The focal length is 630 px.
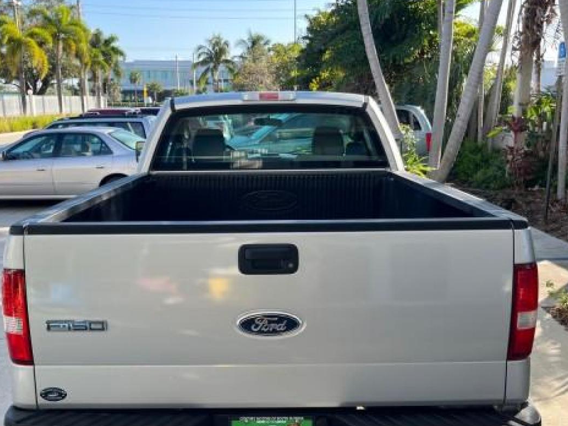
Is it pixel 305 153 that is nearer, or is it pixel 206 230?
pixel 206 230

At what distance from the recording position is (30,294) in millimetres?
2239

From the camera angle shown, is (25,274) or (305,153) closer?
(25,274)

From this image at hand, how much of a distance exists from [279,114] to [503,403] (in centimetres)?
265

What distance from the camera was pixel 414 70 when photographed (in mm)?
19008

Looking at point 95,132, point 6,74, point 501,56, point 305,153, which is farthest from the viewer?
point 6,74

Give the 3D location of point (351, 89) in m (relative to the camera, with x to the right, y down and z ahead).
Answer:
(2.37, -4.31, 22.26)

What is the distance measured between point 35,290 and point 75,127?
11.3 meters

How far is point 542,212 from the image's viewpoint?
981 centimetres

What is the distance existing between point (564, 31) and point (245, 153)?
15.3 ft

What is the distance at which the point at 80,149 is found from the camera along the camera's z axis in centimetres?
1116

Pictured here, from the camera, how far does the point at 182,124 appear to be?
14.4ft

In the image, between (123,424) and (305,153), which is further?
(305,153)

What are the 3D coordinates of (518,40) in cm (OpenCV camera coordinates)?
(459, -336, 1257)

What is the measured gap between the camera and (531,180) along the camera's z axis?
38.2 feet

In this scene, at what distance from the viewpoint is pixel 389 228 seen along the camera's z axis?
2257 millimetres

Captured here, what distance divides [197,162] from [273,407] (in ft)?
7.87

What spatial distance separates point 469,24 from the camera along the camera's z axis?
19572mm

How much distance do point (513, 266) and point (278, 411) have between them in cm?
104

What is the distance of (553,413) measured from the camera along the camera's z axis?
3.91 meters

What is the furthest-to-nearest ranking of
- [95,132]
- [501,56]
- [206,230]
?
[501,56] → [95,132] → [206,230]

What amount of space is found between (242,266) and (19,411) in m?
1.06

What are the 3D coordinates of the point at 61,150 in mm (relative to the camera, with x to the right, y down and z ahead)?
(-3940, -1097, 11080)
